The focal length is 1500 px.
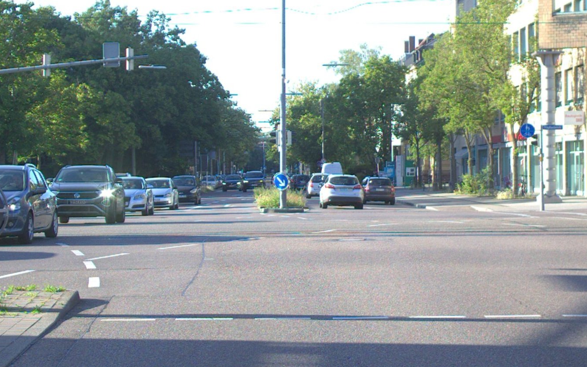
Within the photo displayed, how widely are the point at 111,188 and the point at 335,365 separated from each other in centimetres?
2804

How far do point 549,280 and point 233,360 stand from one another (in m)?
7.23

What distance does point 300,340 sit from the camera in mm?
12230

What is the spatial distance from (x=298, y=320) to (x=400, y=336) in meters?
1.38

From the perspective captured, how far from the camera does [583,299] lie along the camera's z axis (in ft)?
50.2

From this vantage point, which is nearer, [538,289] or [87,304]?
[87,304]

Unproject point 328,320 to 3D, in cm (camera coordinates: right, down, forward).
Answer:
(31, 123, 1357)

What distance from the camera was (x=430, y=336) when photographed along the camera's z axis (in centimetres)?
1248

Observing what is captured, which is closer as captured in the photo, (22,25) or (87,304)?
(87,304)

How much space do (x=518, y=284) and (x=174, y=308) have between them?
14.2ft

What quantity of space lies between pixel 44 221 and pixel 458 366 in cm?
1762

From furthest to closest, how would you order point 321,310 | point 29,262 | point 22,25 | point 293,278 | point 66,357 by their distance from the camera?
1. point 22,25
2. point 29,262
3. point 293,278
4. point 321,310
5. point 66,357

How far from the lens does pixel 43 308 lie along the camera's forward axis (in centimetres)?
1431

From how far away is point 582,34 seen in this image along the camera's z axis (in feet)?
218

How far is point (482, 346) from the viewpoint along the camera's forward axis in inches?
467

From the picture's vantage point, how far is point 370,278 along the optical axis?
1777cm

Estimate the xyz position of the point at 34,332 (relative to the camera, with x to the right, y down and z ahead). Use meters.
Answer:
(-2.19, 1.25, 12.72)

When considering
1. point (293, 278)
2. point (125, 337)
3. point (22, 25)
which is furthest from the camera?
point (22, 25)

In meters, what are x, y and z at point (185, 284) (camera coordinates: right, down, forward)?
(-1.26, 1.17, 17.50)

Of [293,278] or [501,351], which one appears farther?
[293,278]

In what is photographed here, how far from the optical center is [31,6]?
78219mm

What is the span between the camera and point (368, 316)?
13909 millimetres

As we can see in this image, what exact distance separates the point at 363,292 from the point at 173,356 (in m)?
5.15
